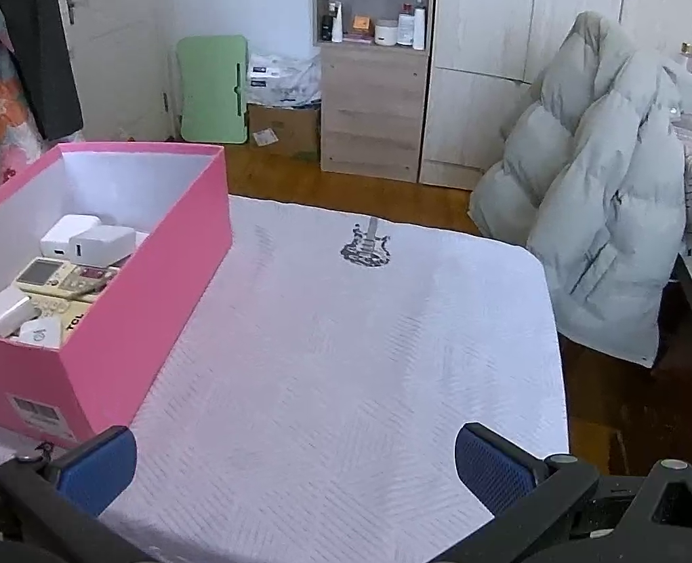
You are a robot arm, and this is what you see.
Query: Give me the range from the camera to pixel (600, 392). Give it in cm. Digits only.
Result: 115.9
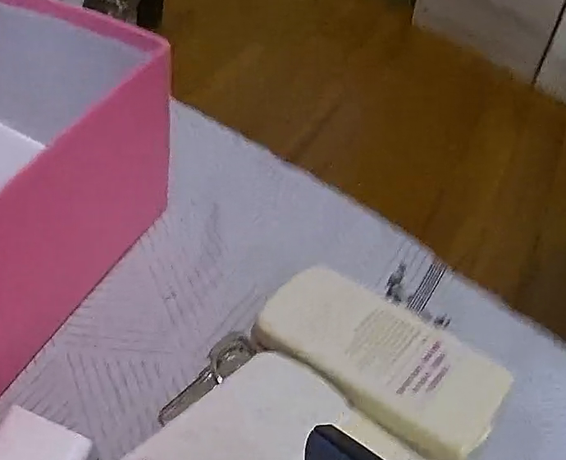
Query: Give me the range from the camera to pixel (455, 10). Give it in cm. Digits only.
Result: 186.7
